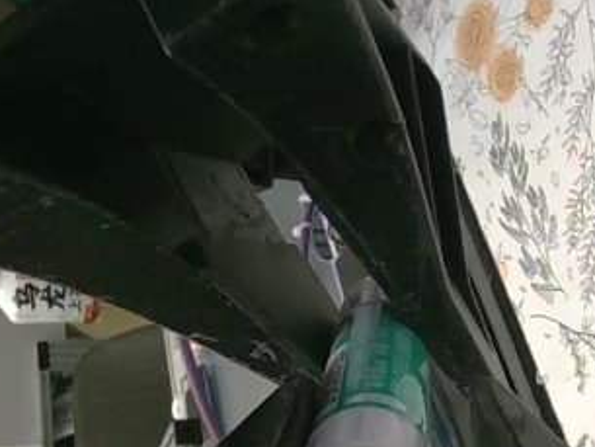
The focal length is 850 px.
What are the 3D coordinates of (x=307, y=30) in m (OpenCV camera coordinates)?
(0.002, -0.025, 0.111)

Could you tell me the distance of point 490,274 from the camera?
0.444 metres

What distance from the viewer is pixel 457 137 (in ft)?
1.587

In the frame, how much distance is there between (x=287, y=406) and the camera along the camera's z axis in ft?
0.411

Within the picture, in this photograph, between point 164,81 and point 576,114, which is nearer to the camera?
point 164,81

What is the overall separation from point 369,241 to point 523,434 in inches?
1.89

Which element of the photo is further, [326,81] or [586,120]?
[586,120]

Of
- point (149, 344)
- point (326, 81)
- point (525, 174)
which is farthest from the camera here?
point (149, 344)

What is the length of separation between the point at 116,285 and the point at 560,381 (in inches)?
11.60

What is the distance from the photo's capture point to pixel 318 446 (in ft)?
0.386

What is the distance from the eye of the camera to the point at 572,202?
1.272 ft

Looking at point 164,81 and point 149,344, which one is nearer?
point 164,81

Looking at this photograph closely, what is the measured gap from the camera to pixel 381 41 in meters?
0.155

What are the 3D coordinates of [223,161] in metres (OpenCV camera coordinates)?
(-0.015, -0.013, 0.189)

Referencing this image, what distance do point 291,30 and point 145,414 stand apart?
1737 millimetres

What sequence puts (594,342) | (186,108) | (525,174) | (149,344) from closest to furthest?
1. (186,108)
2. (594,342)
3. (525,174)
4. (149,344)

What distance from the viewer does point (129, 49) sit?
0.127 meters

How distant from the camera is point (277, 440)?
11.3cm

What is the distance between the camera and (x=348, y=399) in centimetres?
12.7

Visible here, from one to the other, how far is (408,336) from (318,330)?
29mm

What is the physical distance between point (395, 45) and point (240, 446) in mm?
86

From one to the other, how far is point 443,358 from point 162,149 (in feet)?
0.220

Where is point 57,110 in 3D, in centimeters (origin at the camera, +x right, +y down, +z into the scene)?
(-3.5, -1.6, 13.2)
